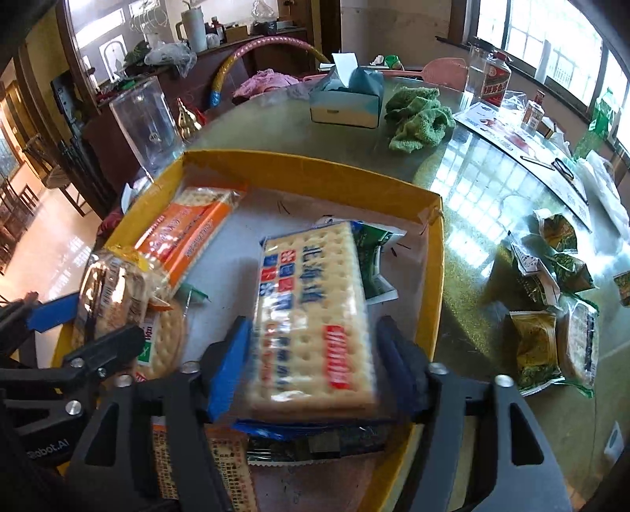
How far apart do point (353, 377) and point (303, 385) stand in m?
0.02

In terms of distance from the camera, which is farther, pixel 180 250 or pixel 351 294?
pixel 180 250

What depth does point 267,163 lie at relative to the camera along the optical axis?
0.18 m

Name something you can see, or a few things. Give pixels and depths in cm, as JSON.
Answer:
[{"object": "green pack", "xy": [374, 260], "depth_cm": 13.9}, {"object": "orange cracker pack", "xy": [189, 232], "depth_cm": 15.2}, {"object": "tissue box", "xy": [347, 99], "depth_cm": 24.0}, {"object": "blue-and-red cracker pack", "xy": [311, 315], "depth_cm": 10.7}, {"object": "yellow box", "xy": [315, 162], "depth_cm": 16.6}]

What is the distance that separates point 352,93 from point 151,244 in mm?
260

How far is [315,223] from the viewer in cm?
18.3

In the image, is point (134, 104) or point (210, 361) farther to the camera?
point (134, 104)

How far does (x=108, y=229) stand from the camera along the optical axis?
0.712ft

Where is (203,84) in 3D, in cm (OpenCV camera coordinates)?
(-50.3, -81.2, 81.8)

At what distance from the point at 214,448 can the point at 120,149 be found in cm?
114.6

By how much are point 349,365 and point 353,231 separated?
3.42 inches

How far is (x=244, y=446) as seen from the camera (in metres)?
0.09

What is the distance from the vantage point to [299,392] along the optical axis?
8.4 centimetres

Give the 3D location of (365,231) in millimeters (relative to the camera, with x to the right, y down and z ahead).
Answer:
(34, -18, 150)

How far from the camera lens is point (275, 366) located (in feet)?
0.31

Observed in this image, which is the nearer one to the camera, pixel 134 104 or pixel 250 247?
pixel 250 247

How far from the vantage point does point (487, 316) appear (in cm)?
15.2

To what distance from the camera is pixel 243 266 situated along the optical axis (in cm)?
16.9
